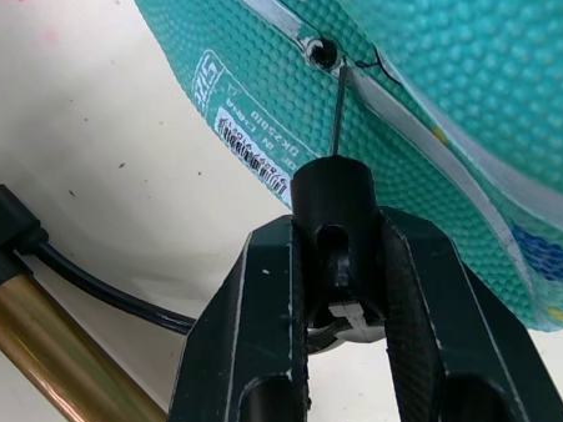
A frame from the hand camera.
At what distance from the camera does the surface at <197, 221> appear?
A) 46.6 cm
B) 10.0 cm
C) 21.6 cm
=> C
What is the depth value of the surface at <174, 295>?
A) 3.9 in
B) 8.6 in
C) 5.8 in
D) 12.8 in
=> B
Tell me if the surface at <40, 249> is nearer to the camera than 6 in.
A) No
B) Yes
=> A
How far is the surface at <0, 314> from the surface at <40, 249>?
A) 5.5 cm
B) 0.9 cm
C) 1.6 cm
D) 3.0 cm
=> D
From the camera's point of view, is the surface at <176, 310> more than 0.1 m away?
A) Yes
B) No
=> A
